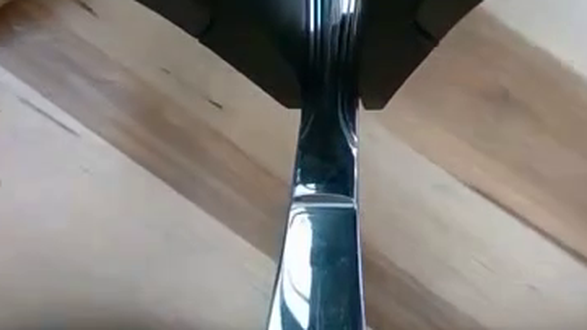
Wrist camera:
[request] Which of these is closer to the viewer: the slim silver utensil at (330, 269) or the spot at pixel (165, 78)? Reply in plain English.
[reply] The slim silver utensil at (330, 269), it seems.
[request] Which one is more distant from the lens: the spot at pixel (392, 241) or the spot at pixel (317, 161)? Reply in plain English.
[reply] The spot at pixel (392, 241), by depth.
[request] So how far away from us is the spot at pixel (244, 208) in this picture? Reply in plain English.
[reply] It's roughly 140 millimeters from the lens.
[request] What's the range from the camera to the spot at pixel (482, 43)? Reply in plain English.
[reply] About 140 millimeters.
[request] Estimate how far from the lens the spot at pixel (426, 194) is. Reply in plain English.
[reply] The camera is 136 millimeters from the spot at pixel (426, 194).
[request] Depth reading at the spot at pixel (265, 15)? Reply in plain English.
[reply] It's roughly 75 millimeters from the lens.
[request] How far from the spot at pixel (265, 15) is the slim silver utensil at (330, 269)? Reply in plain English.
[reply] They're about 43 millimeters apart.
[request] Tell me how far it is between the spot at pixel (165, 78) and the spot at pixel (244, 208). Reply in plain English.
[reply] About 40 millimeters, straight-line.
